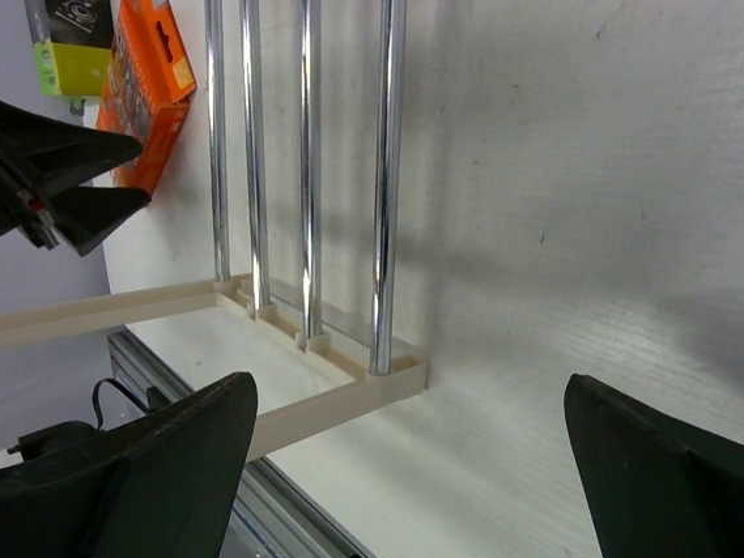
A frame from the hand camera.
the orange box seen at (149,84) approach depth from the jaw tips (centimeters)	30.6
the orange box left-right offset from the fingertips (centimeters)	left 19.8
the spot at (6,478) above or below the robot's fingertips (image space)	below
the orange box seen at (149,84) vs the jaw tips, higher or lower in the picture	higher
